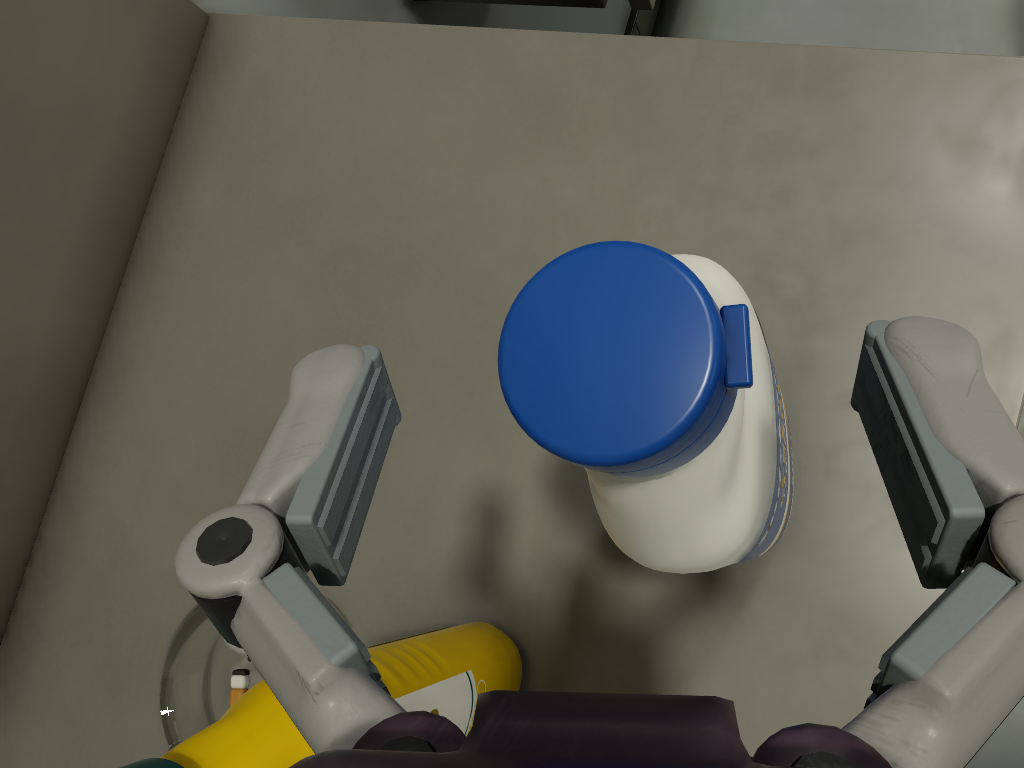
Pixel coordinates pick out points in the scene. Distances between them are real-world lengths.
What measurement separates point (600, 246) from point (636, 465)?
1.50 inches

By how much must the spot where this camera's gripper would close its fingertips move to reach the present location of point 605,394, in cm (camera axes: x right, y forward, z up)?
(0.0, 1.0, -0.4)

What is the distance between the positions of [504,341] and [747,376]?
0.042 metres

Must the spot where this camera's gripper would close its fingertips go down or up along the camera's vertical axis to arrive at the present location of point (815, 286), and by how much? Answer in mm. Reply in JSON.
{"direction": "up", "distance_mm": 39}

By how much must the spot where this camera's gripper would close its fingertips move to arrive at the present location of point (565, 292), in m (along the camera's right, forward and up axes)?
(-0.006, 0.016, 0.013)

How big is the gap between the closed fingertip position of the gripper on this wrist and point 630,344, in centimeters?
1.2

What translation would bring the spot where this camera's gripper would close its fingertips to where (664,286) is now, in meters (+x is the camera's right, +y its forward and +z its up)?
(0.010, 0.010, 0.014)

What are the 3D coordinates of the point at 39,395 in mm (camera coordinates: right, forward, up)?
(-272, 448, -7)

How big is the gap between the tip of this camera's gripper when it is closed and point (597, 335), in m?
0.014

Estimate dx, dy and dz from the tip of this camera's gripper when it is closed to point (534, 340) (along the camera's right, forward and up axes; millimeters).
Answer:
(-12, 17, 5)

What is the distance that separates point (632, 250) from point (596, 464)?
3.7 centimetres

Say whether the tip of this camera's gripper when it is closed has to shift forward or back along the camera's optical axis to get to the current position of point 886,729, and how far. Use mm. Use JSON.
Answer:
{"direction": "back", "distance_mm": 48}

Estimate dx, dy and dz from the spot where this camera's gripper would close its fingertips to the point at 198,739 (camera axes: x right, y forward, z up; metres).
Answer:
(-0.098, 0.085, -0.096)

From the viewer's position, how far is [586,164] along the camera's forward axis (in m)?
0.377

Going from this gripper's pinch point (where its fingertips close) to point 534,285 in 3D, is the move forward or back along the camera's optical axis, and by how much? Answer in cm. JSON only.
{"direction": "forward", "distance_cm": 1.9}

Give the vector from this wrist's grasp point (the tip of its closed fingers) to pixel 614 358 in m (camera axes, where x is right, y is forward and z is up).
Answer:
(0.002, 0.011, 0.002)

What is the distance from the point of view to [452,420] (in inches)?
14.94

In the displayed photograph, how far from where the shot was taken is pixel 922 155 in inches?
12.66

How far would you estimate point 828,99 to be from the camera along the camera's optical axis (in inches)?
13.38

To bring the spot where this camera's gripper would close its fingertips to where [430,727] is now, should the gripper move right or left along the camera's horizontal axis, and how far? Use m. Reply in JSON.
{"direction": "left", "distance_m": 0.023}
